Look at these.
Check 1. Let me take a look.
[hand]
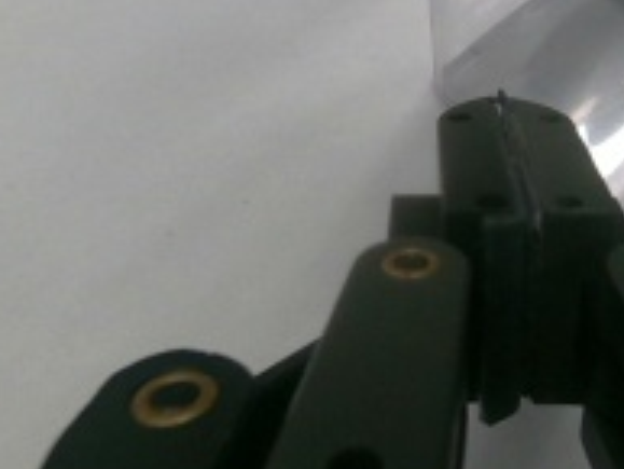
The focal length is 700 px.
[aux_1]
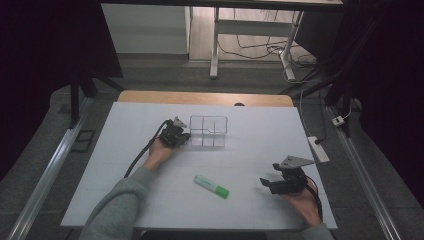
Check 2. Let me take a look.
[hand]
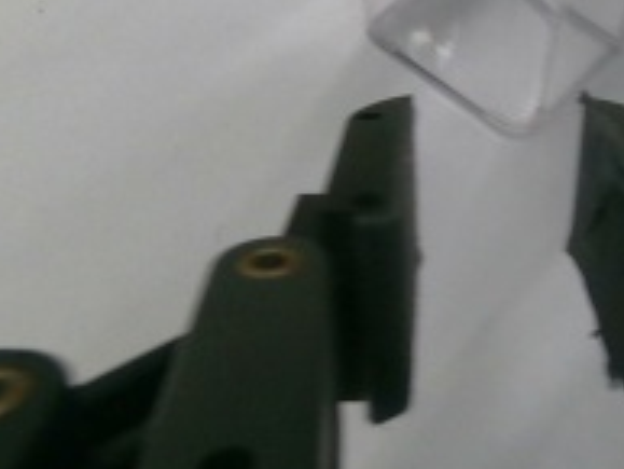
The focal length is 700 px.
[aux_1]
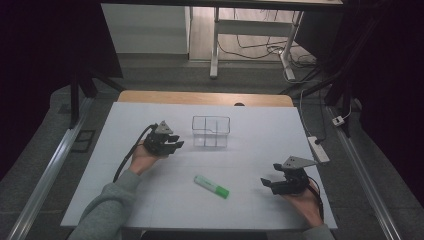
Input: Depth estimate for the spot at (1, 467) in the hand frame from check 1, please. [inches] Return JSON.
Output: {"estimate_in": 4.5}
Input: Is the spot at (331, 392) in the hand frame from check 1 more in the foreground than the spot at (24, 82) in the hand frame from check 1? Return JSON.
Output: {"estimate": true}
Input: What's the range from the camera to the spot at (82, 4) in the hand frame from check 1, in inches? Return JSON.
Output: {"estimate_in": 5.8}
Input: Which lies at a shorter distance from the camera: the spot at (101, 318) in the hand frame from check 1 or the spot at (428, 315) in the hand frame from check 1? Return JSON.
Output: {"estimate": "spot at (428, 315) in the hand frame from check 1"}
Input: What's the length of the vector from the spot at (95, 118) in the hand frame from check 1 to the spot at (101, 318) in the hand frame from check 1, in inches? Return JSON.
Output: {"estimate_in": 1.5}
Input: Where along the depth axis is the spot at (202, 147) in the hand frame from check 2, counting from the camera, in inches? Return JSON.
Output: {"estimate_in": 7.5}
